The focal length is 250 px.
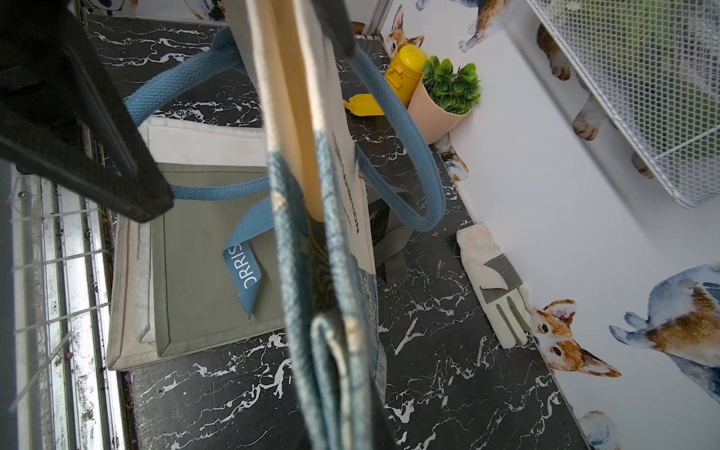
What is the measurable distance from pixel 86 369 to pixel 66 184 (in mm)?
386

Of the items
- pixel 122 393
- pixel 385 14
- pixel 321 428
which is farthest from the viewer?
pixel 385 14

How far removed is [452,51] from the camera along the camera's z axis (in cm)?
61.3

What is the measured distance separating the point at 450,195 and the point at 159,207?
62.7 centimetres

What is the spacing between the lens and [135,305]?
32.4 centimetres

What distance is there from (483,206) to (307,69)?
0.654m

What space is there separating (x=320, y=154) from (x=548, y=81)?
0.600 metres

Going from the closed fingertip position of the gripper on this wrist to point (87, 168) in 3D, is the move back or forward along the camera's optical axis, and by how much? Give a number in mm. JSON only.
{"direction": "back", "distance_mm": 18}

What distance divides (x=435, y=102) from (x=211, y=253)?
530 mm

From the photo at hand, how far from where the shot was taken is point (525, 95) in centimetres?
50.1

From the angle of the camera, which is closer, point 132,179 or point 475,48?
point 132,179

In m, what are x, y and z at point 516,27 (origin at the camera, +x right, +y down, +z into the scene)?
(0.326, -0.366, 0.490)

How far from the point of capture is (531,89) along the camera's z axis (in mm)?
490

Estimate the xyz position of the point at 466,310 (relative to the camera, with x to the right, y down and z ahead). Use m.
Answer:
(0.244, 0.160, 0.524)

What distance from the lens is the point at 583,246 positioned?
471mm

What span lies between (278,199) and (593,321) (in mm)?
669

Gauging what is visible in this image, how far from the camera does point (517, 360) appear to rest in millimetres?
523

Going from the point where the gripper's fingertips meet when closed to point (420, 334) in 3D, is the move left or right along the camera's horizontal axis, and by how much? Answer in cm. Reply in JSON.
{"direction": "right", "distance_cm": 13.2}

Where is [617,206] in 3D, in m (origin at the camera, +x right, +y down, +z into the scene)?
(0.450, -0.035, 0.423)

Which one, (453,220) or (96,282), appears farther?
(453,220)

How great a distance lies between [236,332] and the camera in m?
0.342

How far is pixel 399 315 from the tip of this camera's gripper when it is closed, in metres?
0.402

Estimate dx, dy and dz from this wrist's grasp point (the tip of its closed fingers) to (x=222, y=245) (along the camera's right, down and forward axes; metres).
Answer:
(-0.187, -0.028, 0.273)

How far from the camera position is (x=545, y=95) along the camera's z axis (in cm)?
47.5

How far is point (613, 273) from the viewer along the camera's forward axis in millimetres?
444

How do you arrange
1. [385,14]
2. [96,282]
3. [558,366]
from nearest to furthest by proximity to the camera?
[96,282], [558,366], [385,14]

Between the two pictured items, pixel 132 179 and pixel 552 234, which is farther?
pixel 552 234
